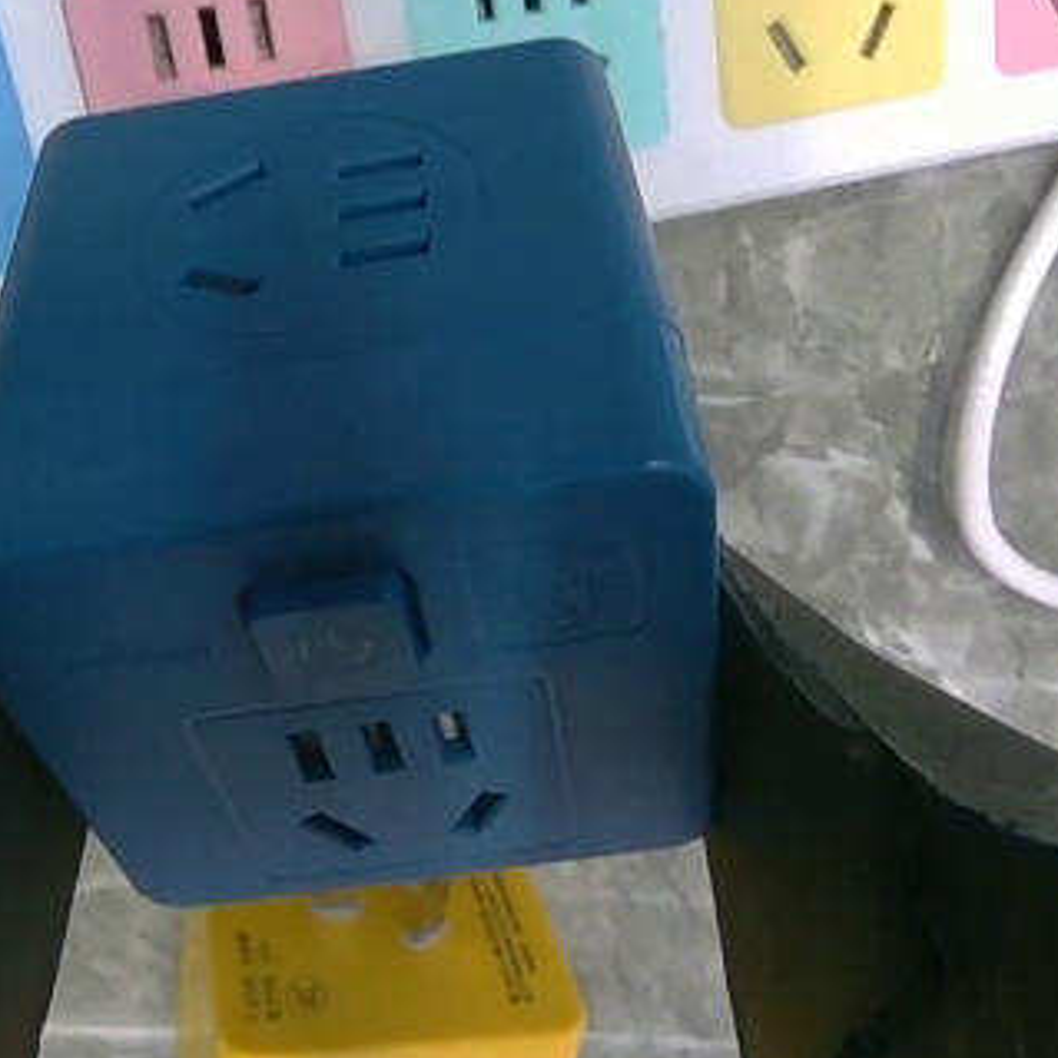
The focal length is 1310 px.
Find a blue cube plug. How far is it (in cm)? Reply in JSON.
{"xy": [326, 555], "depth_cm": 9.5}
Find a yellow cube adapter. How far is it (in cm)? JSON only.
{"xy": [376, 1053], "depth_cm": 19.7}
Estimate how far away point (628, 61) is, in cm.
17.5
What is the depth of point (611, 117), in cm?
12.2
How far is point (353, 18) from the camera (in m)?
0.17
